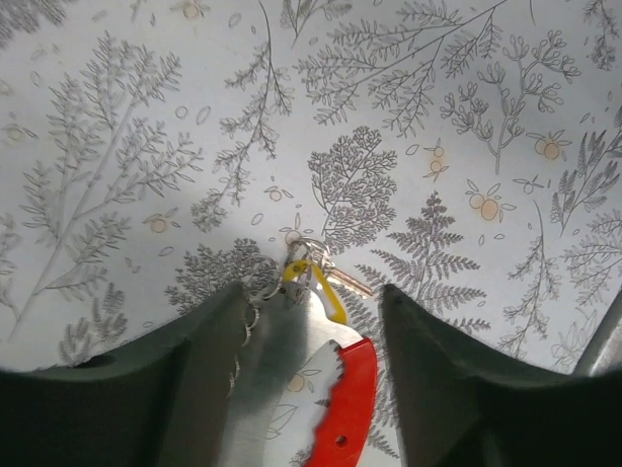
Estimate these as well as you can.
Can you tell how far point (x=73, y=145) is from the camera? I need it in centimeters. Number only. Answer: 20.5
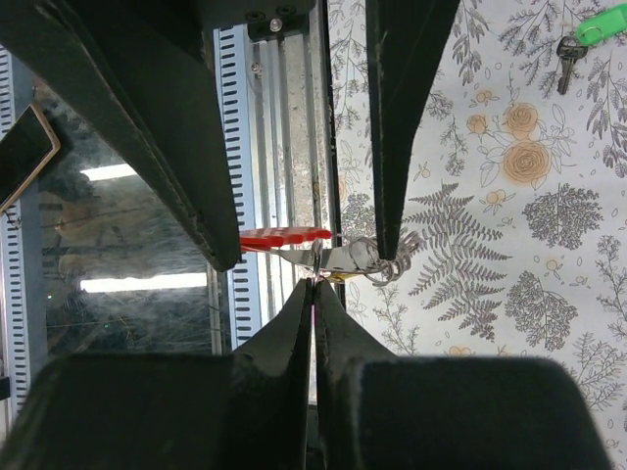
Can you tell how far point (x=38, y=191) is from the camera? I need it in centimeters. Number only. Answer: 54.0
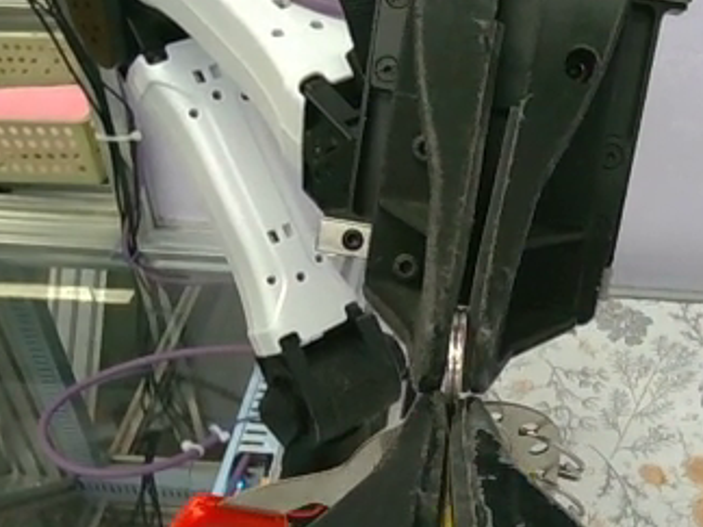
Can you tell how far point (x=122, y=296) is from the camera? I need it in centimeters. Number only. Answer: 83.4
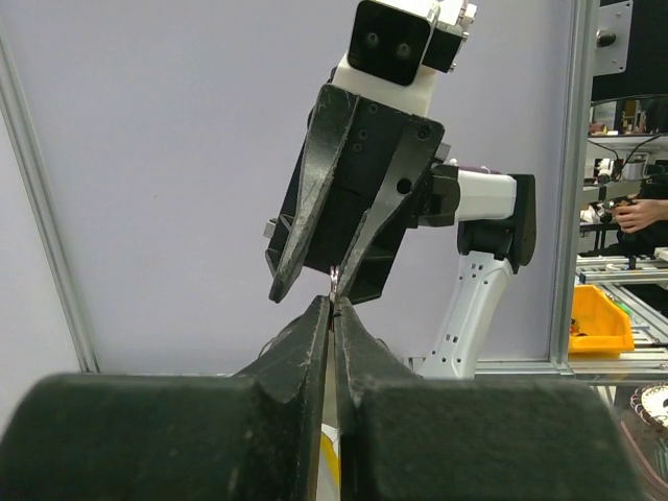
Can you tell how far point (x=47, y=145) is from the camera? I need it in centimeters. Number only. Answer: 80.7
